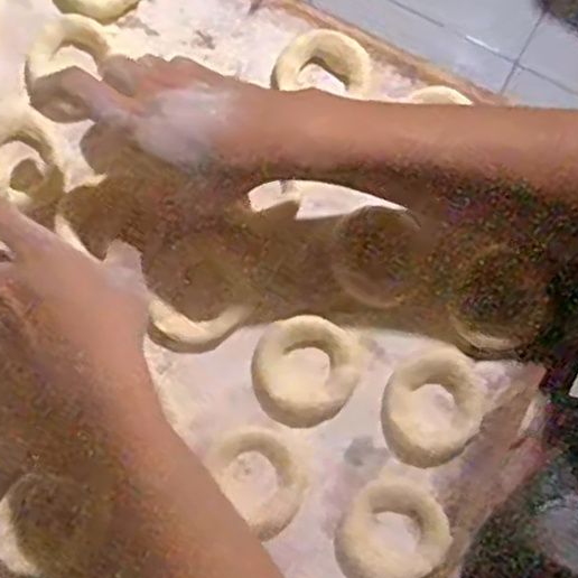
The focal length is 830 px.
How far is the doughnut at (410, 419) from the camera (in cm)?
50.7
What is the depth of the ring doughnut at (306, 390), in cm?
50.5
